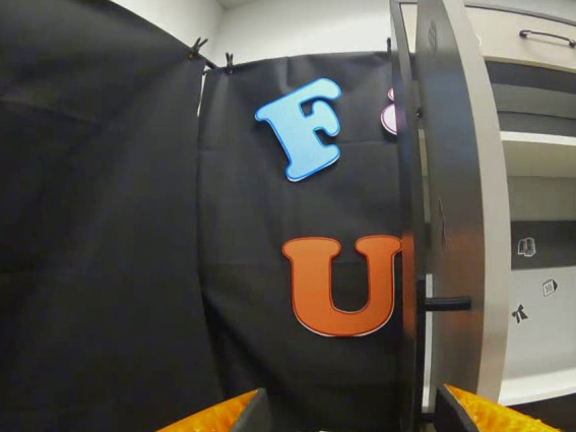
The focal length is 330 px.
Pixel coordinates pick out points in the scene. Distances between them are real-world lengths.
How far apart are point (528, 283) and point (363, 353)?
490 millimetres

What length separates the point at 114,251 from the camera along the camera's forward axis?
665mm

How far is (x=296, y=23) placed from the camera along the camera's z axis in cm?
140.9

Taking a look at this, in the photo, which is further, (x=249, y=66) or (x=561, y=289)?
(x=249, y=66)

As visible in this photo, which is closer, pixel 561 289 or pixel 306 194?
pixel 561 289

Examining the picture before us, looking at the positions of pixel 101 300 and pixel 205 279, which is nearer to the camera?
pixel 101 300

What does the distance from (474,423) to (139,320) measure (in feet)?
2.48

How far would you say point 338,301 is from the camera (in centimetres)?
83.5

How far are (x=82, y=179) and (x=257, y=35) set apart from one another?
1.31 meters

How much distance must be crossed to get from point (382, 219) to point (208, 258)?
0.51 metres

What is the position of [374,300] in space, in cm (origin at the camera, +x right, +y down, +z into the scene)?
(22.6, 25.4, 81.2)

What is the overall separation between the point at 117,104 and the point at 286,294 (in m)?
0.73

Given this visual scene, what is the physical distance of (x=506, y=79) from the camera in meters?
0.42

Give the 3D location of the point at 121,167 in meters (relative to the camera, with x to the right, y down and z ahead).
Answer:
(-0.404, -0.141, 0.704)

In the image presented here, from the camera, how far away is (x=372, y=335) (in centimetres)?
79.9

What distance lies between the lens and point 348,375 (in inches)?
31.48

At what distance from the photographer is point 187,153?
89.0 centimetres

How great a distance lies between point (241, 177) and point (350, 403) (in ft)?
2.68

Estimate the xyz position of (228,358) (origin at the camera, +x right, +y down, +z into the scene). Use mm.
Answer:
(-197, 468, 876)

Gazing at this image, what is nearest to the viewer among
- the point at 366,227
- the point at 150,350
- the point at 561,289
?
the point at 561,289

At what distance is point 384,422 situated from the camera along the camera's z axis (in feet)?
2.46

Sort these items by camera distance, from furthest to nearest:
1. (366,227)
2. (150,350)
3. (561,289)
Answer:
(366,227) → (150,350) → (561,289)

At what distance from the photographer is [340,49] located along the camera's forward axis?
1032 millimetres
